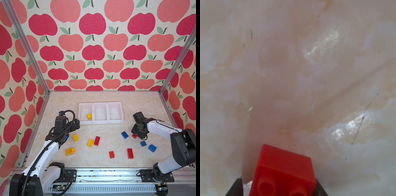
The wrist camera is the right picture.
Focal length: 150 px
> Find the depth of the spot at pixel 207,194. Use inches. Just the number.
3.8
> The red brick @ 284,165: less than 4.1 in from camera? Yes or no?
yes
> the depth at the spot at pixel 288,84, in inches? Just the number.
3.3
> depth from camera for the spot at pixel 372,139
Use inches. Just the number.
3.7
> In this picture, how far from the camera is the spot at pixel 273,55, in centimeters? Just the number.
8.0
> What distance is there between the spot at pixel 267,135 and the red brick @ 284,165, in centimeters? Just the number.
2.0
